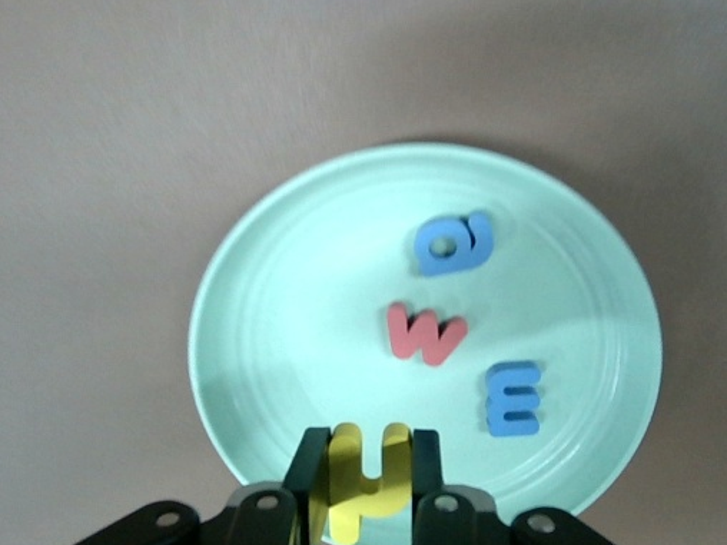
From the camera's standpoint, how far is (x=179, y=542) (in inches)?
4.27

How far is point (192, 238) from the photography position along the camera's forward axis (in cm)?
25.4

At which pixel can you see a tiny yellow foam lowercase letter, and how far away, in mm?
(365, 479), 149 mm

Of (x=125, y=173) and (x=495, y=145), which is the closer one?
(x=495, y=145)

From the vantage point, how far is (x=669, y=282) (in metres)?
0.235

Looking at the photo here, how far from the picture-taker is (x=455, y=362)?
0.254 m

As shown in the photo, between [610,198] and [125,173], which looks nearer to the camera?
[610,198]

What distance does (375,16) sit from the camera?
214mm

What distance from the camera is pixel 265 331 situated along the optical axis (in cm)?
25.6

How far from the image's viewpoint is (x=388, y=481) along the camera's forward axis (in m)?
0.146

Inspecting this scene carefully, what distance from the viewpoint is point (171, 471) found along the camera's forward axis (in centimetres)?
30.0

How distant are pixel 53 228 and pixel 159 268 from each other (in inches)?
1.96

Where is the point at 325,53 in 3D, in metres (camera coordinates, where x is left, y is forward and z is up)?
(0.015, 0.220, 0.087)

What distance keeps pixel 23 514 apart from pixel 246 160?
24.2 centimetres

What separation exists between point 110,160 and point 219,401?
0.116 metres

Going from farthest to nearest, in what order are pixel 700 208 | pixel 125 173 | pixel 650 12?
pixel 125 173 > pixel 700 208 > pixel 650 12

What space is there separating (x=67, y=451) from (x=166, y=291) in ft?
0.371

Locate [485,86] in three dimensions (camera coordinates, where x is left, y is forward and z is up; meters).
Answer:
(-0.049, 0.217, 0.074)
